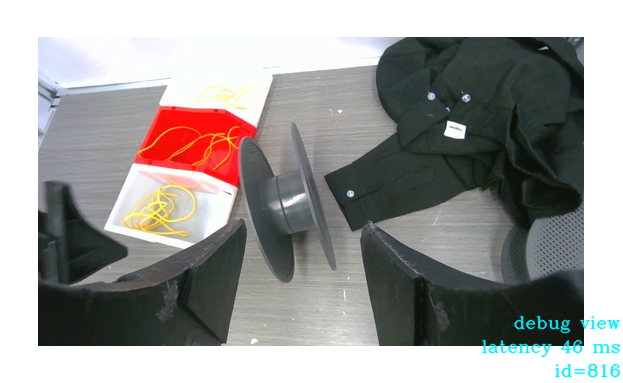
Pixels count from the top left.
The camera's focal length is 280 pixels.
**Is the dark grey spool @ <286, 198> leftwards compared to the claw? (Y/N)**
Y

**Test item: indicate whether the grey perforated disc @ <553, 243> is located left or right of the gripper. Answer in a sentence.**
For the grey perforated disc @ <553, 243>, it's right.

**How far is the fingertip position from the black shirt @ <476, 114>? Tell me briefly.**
My estimate: 42.6 centimeters.

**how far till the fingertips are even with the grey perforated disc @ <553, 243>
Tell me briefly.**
About 8.4 centimeters, forward only.

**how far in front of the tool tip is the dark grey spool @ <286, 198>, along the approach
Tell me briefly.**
Still 13.0 centimeters.

